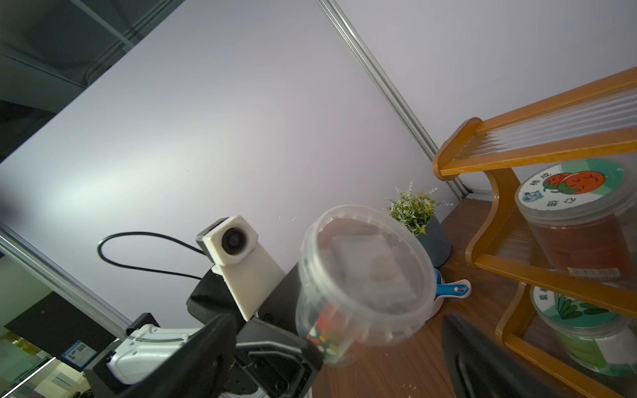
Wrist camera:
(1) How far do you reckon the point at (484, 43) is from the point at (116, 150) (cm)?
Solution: Roughly 88.8 cm in a straight line.
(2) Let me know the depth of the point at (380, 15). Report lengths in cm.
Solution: It's roughly 56.7 cm from the lens.
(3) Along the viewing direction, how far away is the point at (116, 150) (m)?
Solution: Around 0.602 m.
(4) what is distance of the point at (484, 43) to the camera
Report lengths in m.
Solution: The point at (484, 43) sits about 0.402 m away.
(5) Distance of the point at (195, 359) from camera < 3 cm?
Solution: no
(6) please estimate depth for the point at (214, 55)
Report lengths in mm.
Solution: About 624 mm.
